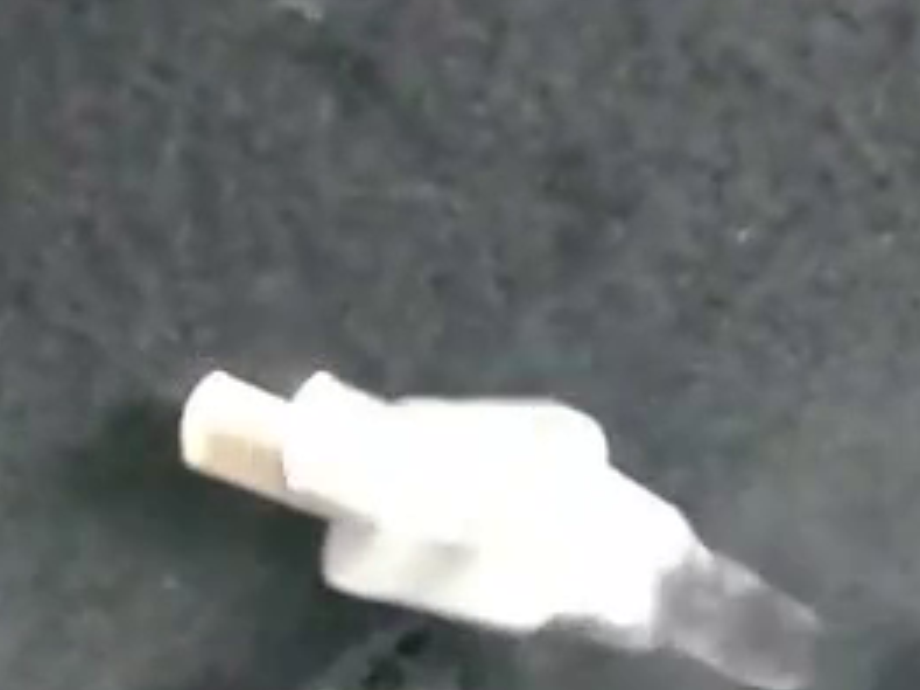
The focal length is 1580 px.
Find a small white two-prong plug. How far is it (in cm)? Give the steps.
Position in the image: (466, 513)
Edge pixels: (480, 623), (529, 401)
Size in the image = √((529 − 480)² + (623 − 401)²) = 227 px
True size ≈ 1.6 cm
Distance = focal length × true size ÷ size in the image = 1580 × 1.6 ÷ 227 = 11.1 cm
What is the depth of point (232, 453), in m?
0.112
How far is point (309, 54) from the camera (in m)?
0.107
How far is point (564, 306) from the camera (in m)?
0.120
